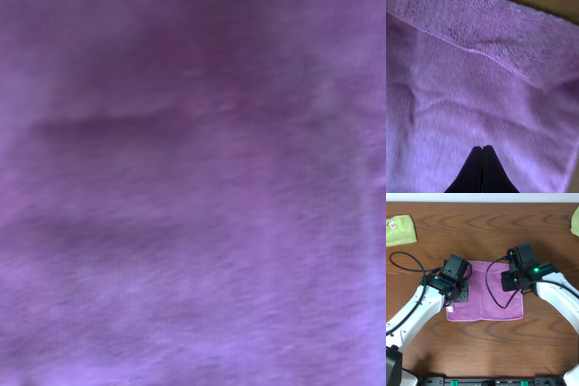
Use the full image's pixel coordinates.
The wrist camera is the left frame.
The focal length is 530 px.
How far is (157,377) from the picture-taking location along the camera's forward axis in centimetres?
17.2

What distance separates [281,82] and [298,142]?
1.9 cm

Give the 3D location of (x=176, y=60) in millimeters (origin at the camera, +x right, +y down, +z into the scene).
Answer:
(-6, -40, 165)

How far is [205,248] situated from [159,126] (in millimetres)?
42

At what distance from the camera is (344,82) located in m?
0.178

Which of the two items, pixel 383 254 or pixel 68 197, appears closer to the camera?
pixel 68 197

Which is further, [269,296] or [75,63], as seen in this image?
[269,296]

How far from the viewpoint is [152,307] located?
17.0 centimetres

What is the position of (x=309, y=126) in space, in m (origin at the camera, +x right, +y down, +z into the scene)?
(0.036, -0.021, 0.176)

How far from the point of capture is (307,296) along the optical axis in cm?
18.1

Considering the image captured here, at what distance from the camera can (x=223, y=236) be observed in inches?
6.81

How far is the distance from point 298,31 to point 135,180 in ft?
0.223

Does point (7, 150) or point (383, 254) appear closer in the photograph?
point (7, 150)

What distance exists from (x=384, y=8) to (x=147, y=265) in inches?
4.30

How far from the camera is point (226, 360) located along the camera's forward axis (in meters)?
0.177

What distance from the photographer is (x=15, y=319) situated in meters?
0.160

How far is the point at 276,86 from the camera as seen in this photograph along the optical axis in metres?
0.173

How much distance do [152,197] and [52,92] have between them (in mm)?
45

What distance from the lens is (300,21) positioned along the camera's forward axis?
17.3 cm

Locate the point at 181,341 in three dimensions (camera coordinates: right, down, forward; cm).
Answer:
(-0.4, 4.9, 17.3)

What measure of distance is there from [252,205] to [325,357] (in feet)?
0.194
